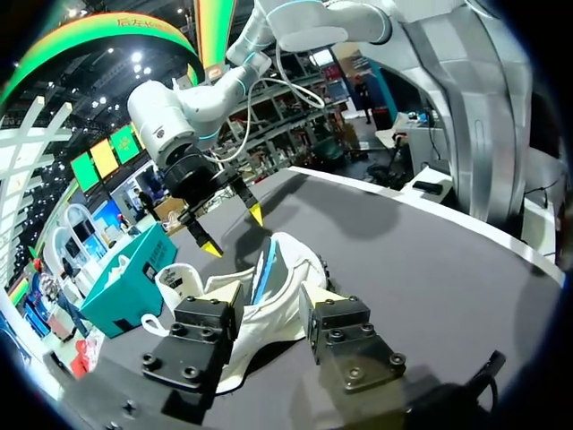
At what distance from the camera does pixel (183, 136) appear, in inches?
roughly 10.7 in
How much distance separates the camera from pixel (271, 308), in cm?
roughly 17.2 cm
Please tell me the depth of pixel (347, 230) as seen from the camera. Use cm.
roughly 35.6 cm
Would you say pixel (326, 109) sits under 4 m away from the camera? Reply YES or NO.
YES
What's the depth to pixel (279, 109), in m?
roughly 2.109 m
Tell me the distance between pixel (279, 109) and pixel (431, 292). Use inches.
roughly 94.2 in
